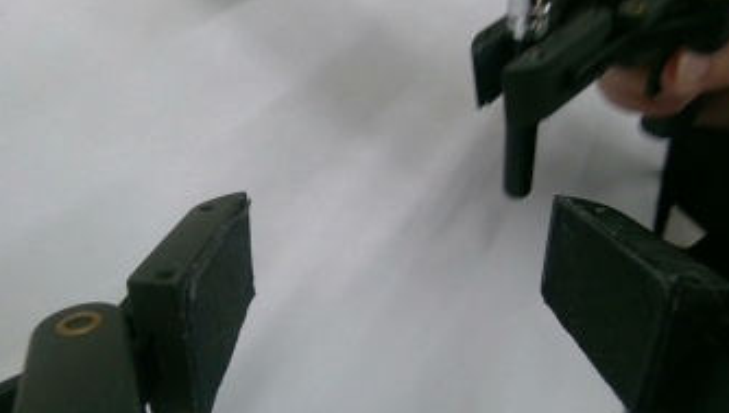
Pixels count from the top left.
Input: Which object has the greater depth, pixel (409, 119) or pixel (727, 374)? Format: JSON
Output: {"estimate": "pixel (409, 119)"}
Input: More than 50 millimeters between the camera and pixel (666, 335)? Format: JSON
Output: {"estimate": true}
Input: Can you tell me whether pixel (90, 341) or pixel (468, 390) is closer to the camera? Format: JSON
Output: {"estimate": "pixel (90, 341)"}
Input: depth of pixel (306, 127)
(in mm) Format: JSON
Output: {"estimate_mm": 230}
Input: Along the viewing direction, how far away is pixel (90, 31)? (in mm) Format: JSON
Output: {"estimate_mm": 204}
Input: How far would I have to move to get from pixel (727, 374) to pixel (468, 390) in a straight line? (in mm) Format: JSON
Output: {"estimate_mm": 146}
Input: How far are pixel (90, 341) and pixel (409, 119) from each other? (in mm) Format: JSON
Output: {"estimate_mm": 222}
